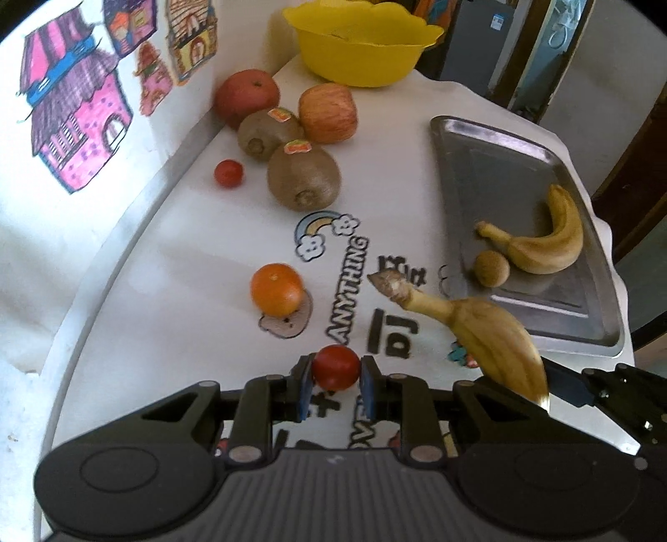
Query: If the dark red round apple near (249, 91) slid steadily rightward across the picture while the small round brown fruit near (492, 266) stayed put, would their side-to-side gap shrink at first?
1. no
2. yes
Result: 2
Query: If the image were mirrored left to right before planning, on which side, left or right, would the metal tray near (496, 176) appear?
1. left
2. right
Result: 1
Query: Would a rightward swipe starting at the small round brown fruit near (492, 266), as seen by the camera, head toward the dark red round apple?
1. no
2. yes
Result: 1
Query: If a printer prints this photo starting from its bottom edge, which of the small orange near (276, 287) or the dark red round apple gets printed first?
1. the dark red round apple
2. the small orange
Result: 2
